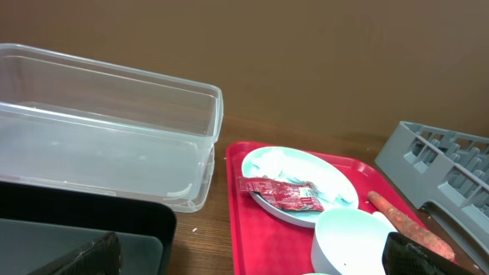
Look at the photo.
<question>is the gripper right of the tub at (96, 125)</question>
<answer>Yes</answer>
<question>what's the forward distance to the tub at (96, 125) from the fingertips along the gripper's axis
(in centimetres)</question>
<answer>17.6cm in the pointing direction.</answer>
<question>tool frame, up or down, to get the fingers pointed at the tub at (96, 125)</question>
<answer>Move down.</answer>
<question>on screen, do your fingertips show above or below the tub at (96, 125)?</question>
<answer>The fingertips appear below the tub at (96, 125) in the photo.</answer>
